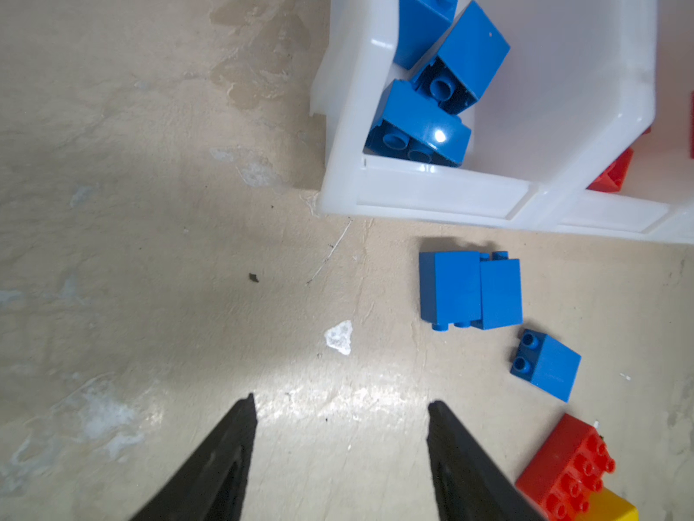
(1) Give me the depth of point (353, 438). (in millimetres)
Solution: About 164 mm.
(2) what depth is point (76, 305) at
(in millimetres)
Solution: About 122 mm.
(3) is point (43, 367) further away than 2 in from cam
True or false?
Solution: True.
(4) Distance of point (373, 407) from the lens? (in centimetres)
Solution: About 16.8 cm.
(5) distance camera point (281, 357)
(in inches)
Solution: About 5.9 in.
